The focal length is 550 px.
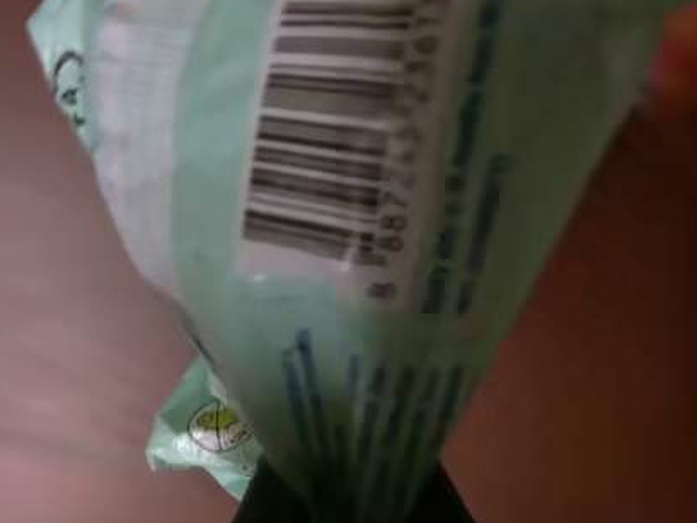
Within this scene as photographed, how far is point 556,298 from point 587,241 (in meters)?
0.02

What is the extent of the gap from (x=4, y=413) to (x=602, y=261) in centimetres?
20.2

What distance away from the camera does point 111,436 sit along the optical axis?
0.577ft

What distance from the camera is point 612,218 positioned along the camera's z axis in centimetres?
19.0

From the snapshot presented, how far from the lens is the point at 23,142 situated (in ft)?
0.48

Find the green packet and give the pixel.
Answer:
(353, 215)

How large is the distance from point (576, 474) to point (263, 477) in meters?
0.19

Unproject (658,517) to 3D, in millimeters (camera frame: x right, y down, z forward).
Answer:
(132, 109, 238)

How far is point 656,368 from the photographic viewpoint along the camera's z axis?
21.3 cm

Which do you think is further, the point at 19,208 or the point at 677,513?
the point at 677,513

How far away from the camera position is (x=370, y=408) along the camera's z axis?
6.3 cm

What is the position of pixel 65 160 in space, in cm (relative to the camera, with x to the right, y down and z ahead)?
(-7.8, -2.8, 14.9)

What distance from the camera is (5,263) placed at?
15.4cm

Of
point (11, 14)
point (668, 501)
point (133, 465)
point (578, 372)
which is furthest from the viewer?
point (668, 501)

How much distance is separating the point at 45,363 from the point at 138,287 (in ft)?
0.12

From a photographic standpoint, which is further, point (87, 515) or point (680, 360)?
point (680, 360)

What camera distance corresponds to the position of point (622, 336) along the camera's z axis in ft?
0.67

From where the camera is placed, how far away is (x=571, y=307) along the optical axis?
0.647 feet
